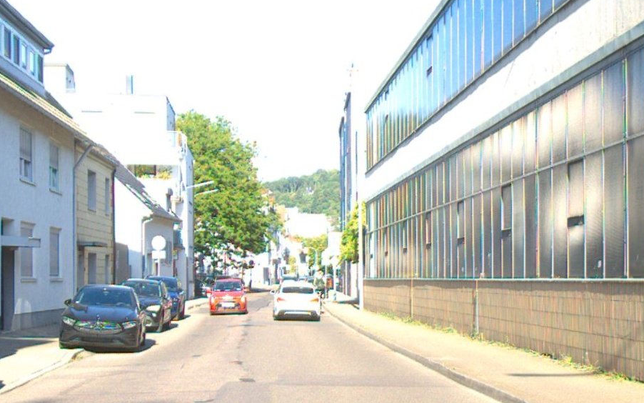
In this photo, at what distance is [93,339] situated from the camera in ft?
83.4

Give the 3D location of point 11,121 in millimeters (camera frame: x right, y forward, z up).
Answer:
(-8573, 32250, 2098)

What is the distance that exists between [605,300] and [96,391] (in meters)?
7.76

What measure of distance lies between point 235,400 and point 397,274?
26.9m

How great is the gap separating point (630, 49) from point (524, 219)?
640 centimetres

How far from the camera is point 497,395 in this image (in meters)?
15.7

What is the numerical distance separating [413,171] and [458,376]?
62.2 feet

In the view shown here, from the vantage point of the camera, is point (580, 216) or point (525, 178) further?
point (525, 178)

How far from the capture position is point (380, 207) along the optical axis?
4652 centimetres

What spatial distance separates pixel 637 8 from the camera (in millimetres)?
16444

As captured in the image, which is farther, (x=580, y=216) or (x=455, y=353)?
(x=455, y=353)

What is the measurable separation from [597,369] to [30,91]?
2243 centimetres

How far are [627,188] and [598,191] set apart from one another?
61.0 inches

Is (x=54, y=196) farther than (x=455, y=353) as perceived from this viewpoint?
Yes

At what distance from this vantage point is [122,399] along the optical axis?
51.6 ft

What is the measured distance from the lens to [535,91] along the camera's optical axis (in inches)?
865

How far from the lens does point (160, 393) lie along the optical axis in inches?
648

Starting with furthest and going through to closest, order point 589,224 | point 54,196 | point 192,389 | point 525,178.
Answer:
point 54,196 → point 525,178 → point 589,224 → point 192,389

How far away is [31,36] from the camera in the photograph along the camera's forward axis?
35652mm

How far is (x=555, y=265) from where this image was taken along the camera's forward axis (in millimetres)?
20603

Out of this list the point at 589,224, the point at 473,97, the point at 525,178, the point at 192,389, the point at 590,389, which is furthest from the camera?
the point at 473,97

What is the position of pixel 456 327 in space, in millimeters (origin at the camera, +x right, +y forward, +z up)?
(3456, 29367, -3072)

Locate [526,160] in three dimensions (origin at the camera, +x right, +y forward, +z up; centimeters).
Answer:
(404, 2278, 77)
